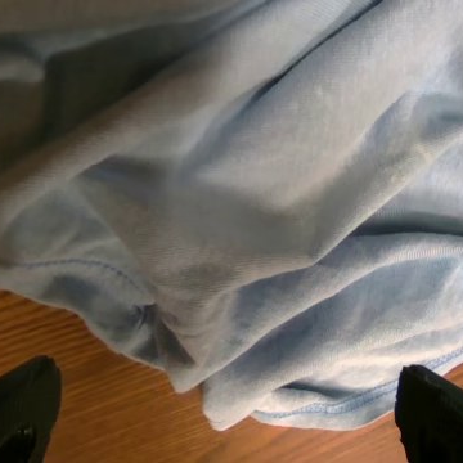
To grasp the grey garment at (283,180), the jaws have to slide right.
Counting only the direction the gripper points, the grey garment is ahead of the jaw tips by 66 millimeters.
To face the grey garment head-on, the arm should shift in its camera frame up.
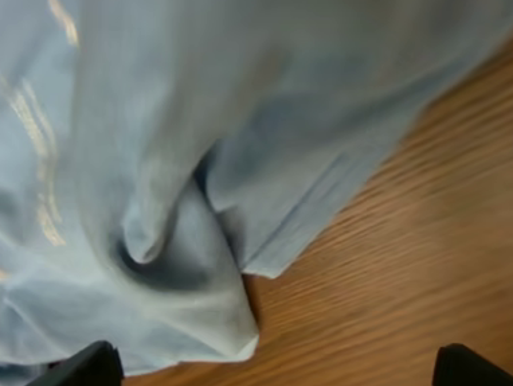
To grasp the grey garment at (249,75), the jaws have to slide left.
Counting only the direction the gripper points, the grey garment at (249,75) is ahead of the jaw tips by 103 millimeters.
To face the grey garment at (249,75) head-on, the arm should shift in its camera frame up.
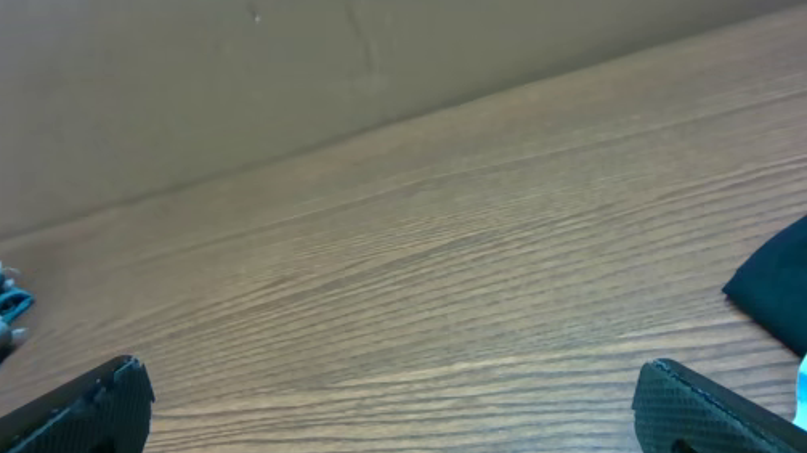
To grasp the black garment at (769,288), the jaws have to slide right.
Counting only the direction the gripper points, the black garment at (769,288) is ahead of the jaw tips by 149 millimeters.
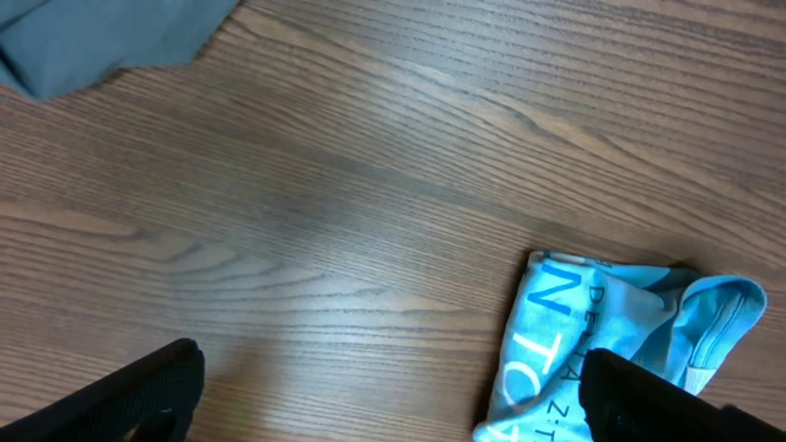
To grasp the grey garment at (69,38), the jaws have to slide left.
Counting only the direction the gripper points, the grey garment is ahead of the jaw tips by 131 millimeters.
